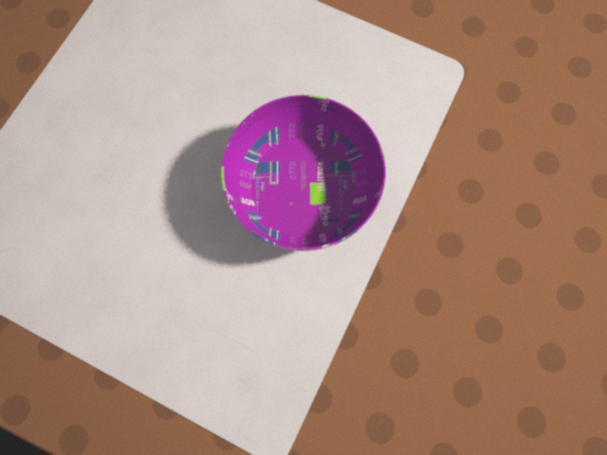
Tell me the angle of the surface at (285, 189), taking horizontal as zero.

0°

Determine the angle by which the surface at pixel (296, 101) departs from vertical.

6°

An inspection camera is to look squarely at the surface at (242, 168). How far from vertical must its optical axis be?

59°

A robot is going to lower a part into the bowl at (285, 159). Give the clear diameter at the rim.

0.10 m

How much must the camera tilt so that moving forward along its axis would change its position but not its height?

77°

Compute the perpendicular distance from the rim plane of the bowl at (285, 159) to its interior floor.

0.03 m

